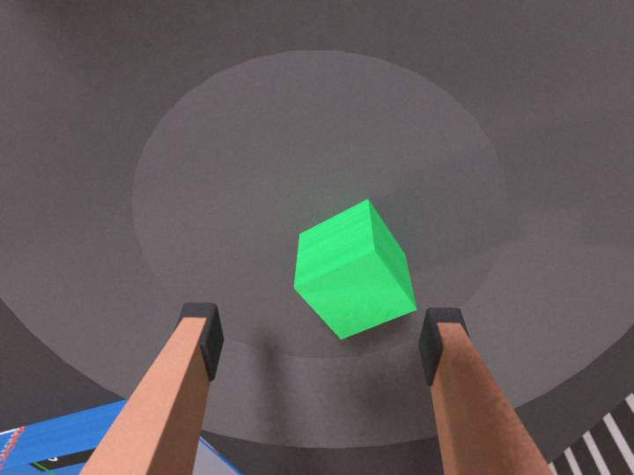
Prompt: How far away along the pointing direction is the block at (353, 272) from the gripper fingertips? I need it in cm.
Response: 1.4 cm.

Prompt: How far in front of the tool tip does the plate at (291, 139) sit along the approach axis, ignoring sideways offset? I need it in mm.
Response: 45 mm.

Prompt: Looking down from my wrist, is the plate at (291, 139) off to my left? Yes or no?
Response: Yes.

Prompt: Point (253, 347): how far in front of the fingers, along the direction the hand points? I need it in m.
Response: 0.043 m.

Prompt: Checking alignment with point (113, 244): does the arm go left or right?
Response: Left.

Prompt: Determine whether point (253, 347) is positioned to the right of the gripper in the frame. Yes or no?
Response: No.

